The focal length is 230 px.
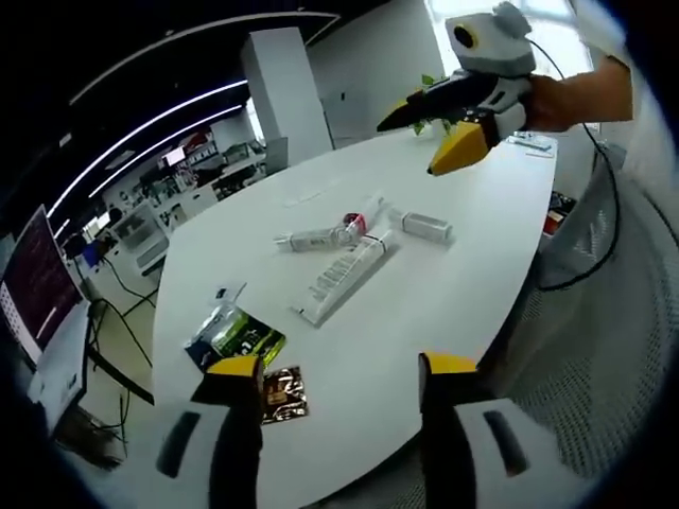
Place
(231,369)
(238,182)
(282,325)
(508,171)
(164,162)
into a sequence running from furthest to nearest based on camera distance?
(164,162), (238,182), (508,171), (282,325), (231,369)

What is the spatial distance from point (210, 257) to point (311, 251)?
297 mm

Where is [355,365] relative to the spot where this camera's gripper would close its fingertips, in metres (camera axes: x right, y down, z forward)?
(0.016, 0.064, 0.089)

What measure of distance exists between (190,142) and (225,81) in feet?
5.34

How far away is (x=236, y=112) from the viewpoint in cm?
419.2

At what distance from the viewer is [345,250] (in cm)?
38.2

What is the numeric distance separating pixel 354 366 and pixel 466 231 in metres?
0.29

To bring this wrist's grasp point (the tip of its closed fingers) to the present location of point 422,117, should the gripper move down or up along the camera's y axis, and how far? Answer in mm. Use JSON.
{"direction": "up", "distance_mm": 194}

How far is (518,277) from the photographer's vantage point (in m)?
0.24

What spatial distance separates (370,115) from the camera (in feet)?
9.37

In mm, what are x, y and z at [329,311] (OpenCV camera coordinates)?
(-18, 72, 282)

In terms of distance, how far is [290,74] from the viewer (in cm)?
224.2

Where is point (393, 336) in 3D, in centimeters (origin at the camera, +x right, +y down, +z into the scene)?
(5.5, 9.0, 23.1)

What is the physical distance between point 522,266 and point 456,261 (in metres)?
0.11

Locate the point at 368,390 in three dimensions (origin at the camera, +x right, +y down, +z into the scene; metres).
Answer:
(0.024, 0.131, 0.187)

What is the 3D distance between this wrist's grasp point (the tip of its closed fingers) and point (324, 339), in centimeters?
13.5

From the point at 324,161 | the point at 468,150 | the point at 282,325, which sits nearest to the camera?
the point at 468,150

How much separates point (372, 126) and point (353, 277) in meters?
3.33

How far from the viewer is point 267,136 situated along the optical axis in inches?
108.98

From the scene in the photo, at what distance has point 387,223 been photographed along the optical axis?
16.65 inches

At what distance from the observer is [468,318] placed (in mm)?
220

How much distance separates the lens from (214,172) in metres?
2.06

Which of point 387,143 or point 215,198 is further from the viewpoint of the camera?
point 215,198

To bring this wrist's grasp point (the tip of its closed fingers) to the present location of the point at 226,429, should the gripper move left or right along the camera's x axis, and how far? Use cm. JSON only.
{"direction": "left", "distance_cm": 3.5}

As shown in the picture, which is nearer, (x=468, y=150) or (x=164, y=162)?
(x=468, y=150)

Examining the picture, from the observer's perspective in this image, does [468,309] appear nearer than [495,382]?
No

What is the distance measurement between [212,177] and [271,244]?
2200 millimetres
